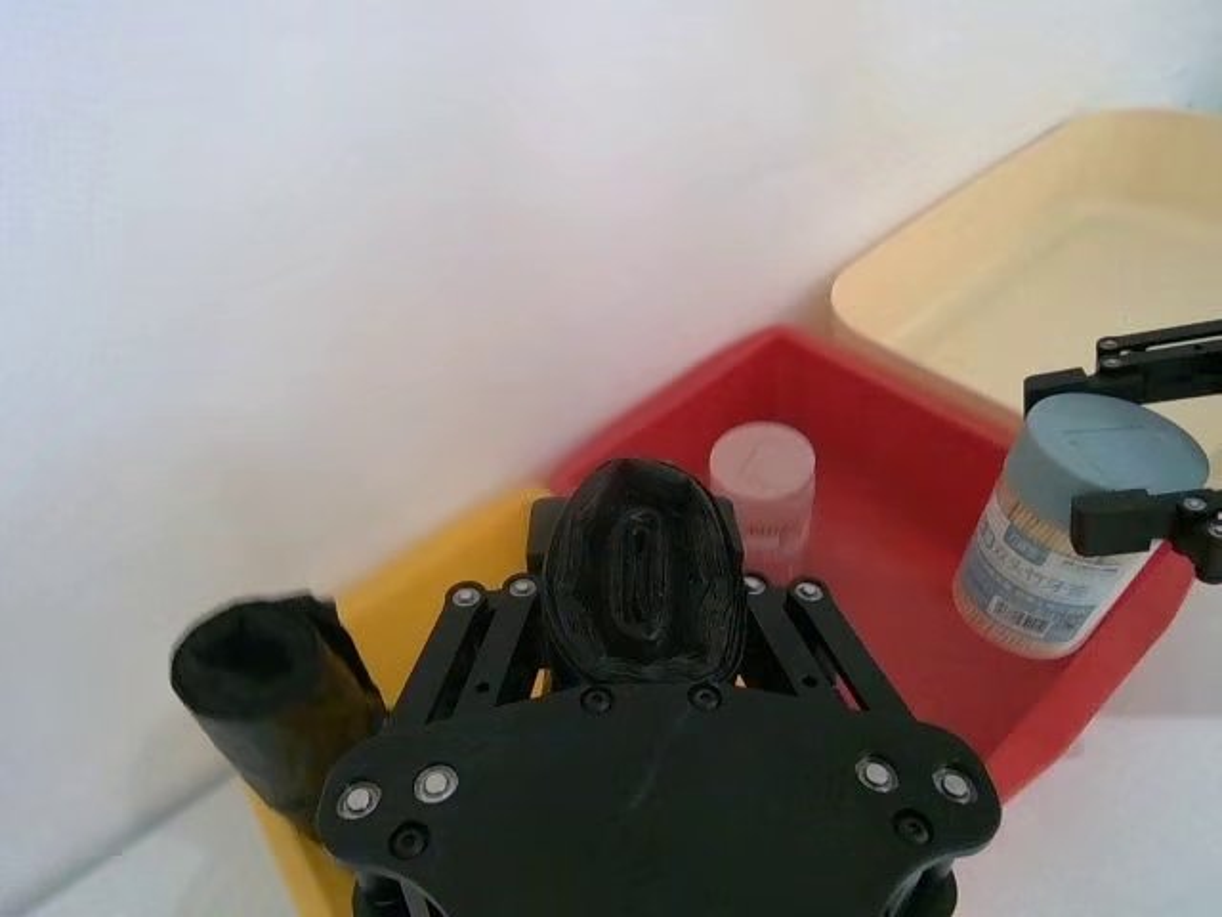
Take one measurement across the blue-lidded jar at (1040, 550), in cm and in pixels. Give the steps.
True size ≈ 9.8 cm
Edge pixels: (981, 634), (1144, 408)
Size in the image = sqrt((1144 - 981)^2 + (634 - 408)^2) = 279 px
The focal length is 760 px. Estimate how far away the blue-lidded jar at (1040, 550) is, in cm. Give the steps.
Depth = focal length * true size / size in the image = 760 * 9.8 / 279 = 26.7 cm
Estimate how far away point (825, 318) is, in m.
0.495
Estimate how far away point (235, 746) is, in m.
0.224
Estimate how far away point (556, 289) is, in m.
0.370
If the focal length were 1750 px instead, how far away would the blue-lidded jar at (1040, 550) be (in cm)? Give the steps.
Depth = focal length * true size / size in the image = 1750 * 9.8 / 279 = 61.5 cm
